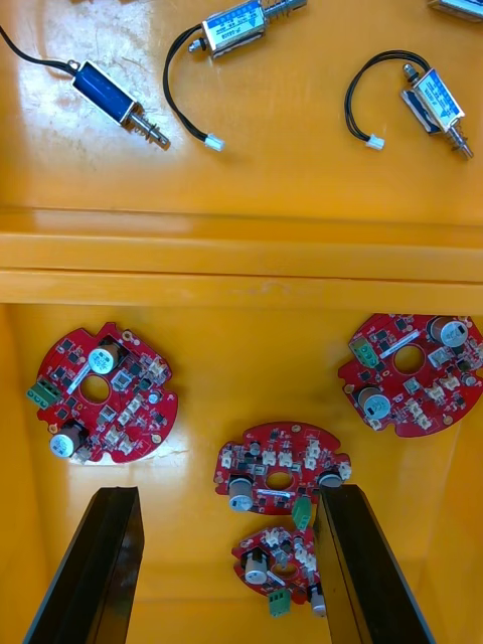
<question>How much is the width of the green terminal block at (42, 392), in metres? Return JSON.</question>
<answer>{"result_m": 0.016}</answer>
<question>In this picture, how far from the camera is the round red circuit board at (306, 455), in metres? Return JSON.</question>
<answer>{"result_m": 0.262}</answer>
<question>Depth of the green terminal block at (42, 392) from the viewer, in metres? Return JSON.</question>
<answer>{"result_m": 0.241}</answer>
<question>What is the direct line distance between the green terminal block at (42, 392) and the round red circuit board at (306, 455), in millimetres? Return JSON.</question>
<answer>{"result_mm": 173}</answer>
